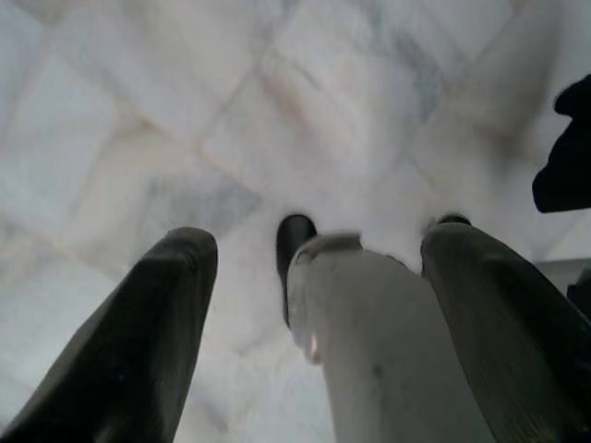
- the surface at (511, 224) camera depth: 25 in
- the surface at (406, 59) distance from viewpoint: 24 in
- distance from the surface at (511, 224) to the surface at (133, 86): 26 in
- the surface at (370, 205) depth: 24 in
